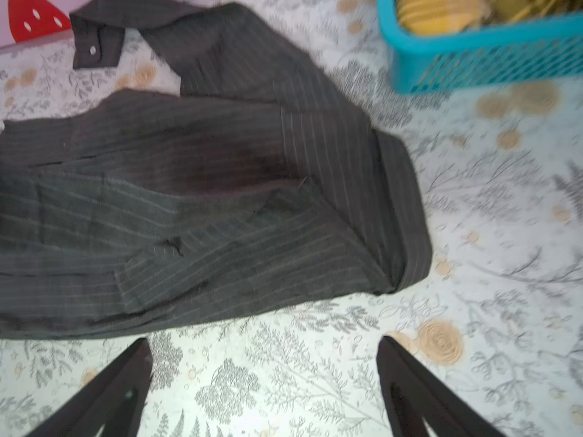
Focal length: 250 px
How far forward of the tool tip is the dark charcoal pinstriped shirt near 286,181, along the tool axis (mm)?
215 millimeters
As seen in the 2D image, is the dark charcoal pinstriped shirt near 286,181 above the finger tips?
yes
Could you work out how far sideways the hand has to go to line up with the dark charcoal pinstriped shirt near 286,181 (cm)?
right by 3.0 centimeters
